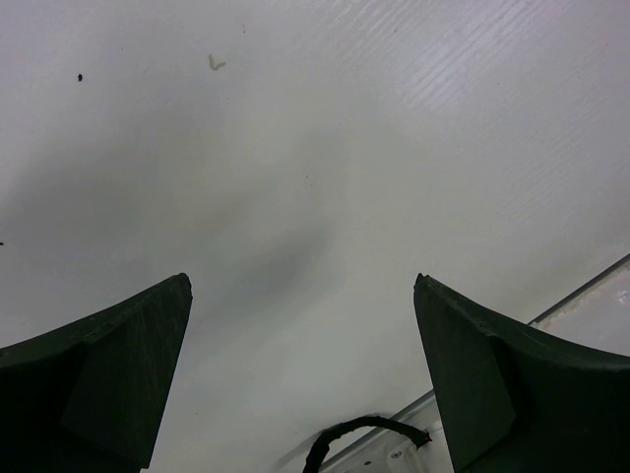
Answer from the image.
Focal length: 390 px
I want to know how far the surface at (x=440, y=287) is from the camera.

12.8 centimetres

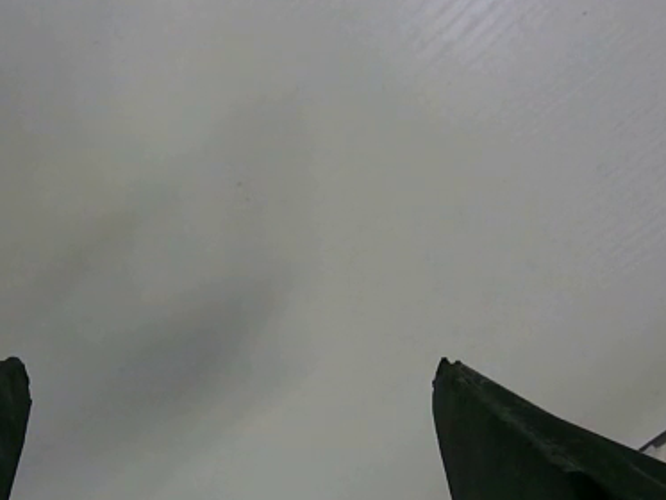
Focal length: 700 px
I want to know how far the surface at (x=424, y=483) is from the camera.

29.8 centimetres

